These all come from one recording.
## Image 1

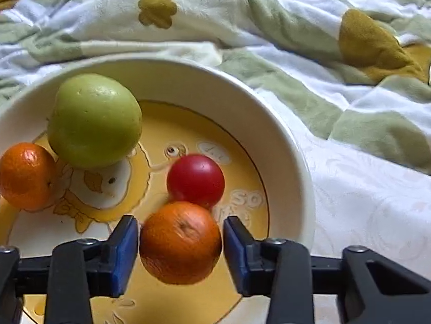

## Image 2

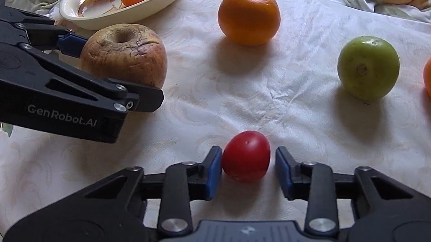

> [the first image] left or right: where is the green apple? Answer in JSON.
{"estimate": "left"}
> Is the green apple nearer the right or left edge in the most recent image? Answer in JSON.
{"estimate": "right"}
